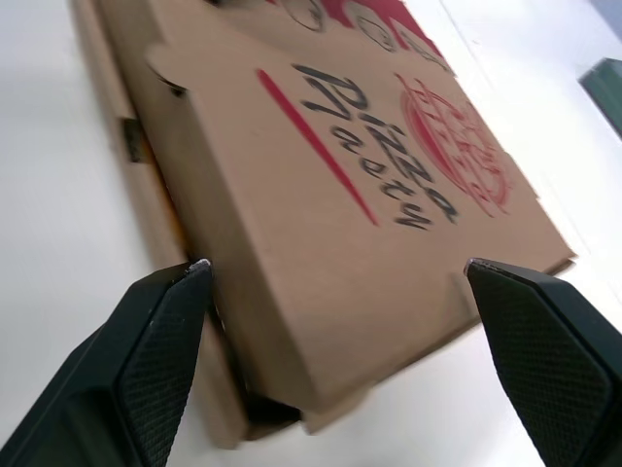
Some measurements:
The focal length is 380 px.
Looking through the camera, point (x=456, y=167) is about 15.8 centimetres away.
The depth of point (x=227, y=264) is 9.4 centimetres.
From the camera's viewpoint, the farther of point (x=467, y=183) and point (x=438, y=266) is point (x=467, y=183).
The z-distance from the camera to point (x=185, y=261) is 11.1 centimetres.
